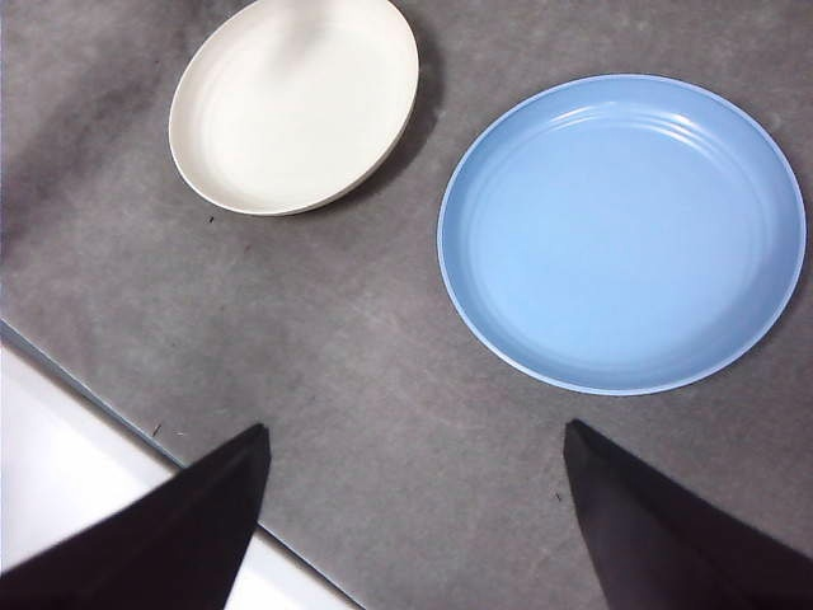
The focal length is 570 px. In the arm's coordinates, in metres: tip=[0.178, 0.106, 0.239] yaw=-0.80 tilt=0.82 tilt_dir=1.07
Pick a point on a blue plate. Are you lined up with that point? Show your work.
Blue plate: pixel (623, 229)
Spot straight below the gripper: (533, 505)
Offset right in the image ≈ 0.067 m
Offset up in the image ≈ 0.157 m
Image right, in the arm's axes = (cos(yaw), sin(yaw)) = (cos(-0.80), sin(-0.80)) = (0.697, -0.717)
Image up, in the arm's axes = (-sin(yaw), cos(yaw)) = (0.717, 0.697)
Move = offset right * image right + offset up * image up = 0.067 * (0.697, -0.717) + 0.157 * (0.717, 0.697) = (0.159, 0.061) m
Target = tip + move = (0.178, 0.106) + (0.159, 0.061) = (0.337, 0.167) m
Length of the move = sqrt(0.159^2 + 0.061^2) = 0.170 m
Lined up (within 0.02 m)? 0.170 >= 0.02, so no
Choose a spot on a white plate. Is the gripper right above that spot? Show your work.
White plate: pixel (295, 103)
Spot straight below the gripper: (533, 505)
Offset right in the image ≈ -0.157 m
Offset up in the image ≈ 0.295 m
Image right, in the arm's axes = (cos(yaw), sin(yaw)) = (cos(-0.80), sin(-0.80)) = (0.697, -0.717)
Image up, in the arm's axes = (-sin(yaw), cos(yaw)) = (0.717, 0.697)
Move = offset right * image right + offset up * image up = -0.157 * (0.697, -0.717) + 0.295 * (0.717, 0.697) = (0.102, 0.318) m
Target = tip + move = (0.178, 0.106) + (0.102, 0.318) = (0.280, 0.424) m
Length of the move = sqrt(0.102^2 + 0.318^2) = 0.334 m
Lined up (within 0.02 m)? 0.334 >= 0.02, so no
